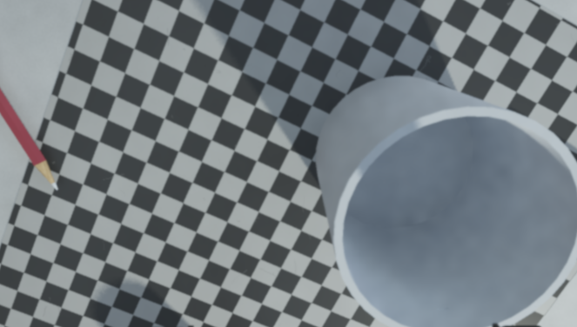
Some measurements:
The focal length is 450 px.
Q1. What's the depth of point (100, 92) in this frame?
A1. 9.2 inches.

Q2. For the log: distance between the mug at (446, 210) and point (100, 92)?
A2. 7.7 inches.

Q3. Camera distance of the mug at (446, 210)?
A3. 9.7 inches.

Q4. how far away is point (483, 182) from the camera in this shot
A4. 8.9 inches.

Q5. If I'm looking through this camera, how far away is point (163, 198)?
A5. 9.9 inches.

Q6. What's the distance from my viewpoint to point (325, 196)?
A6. 7.4 inches.

